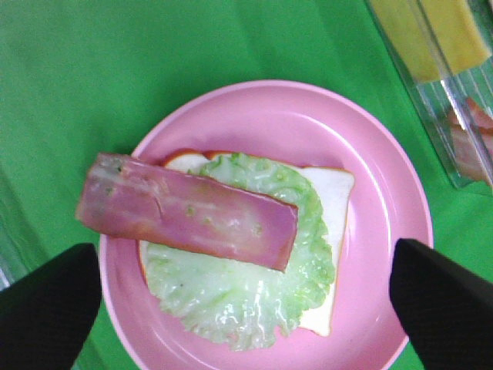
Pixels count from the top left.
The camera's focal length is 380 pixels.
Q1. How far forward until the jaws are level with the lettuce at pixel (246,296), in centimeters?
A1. 8.8

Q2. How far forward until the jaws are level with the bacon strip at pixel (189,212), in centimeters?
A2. 9.5

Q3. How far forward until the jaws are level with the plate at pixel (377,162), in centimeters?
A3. 14.3

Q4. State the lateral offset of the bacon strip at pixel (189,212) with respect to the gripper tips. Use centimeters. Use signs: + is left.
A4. +3.1

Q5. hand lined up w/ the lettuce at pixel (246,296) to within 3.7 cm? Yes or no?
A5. No.

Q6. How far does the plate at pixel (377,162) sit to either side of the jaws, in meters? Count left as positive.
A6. -0.093

